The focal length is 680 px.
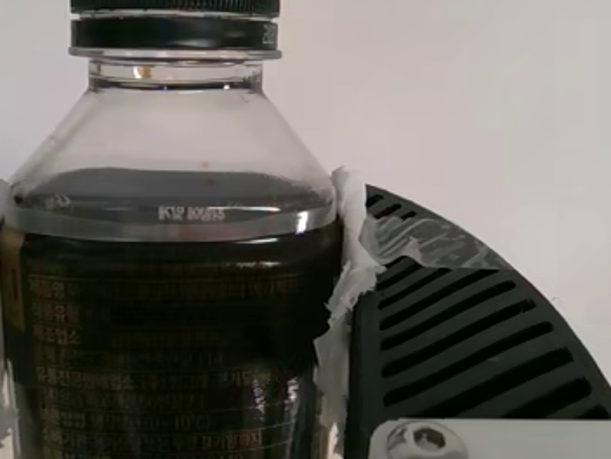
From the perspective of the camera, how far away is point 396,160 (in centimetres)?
57.6

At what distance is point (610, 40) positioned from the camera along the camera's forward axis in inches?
20.61

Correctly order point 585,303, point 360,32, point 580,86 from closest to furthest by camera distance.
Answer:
point 360,32 < point 580,86 < point 585,303

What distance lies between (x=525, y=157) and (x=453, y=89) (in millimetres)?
115

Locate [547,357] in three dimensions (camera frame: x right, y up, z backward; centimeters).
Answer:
(3.1, -1.6, -9.1)

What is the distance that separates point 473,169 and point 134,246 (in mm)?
543

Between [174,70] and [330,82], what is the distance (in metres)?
0.41

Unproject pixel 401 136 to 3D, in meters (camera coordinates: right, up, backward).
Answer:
(0.076, 0.075, -0.555)

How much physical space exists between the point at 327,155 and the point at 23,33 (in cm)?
25.2

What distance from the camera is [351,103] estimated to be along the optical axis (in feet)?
1.70

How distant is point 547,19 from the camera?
499 millimetres

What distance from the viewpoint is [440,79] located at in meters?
0.52

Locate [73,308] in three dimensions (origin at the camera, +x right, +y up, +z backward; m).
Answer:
(-0.033, -0.011, -0.094)

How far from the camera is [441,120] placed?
55.3 cm

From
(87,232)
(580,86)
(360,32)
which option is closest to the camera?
(87,232)

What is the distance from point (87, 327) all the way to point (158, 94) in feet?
0.13

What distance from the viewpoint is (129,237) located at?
0.09 meters

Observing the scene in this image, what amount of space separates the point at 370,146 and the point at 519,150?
5.28 inches

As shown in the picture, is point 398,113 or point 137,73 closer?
point 137,73

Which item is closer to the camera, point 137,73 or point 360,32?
point 137,73

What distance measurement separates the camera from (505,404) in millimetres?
85

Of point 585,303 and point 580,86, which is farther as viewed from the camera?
point 585,303

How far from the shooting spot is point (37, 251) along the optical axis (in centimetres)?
9.4
